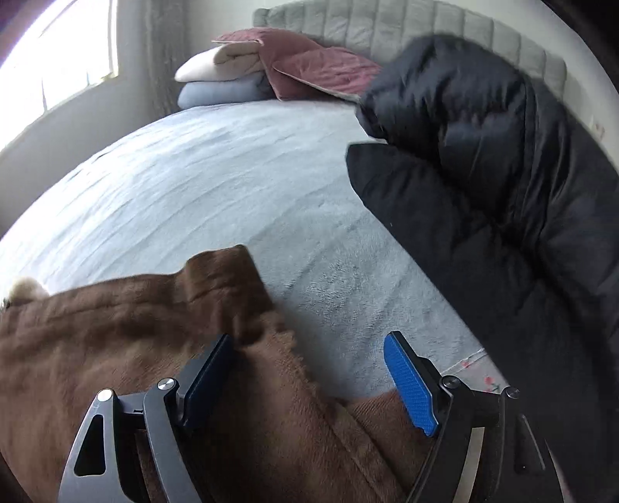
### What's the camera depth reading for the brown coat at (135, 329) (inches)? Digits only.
4.3

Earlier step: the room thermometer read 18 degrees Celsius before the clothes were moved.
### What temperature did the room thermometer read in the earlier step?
It read 18 degrees Celsius.

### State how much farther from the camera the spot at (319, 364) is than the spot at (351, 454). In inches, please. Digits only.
2.0

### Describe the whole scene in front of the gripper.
A bed with a pale, slightly wrinkled sheet stands in front of a padded headboard, with folded bedding and pink pillows near the top. A brown fabric garment lies in front of the gripper, and a puffy black item is on the right. Bright light comes in through a window on the left.

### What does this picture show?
It shows a gripper's two fingers over brown fabric on a bed, with a puffy black item on the right and pillows at the far end.

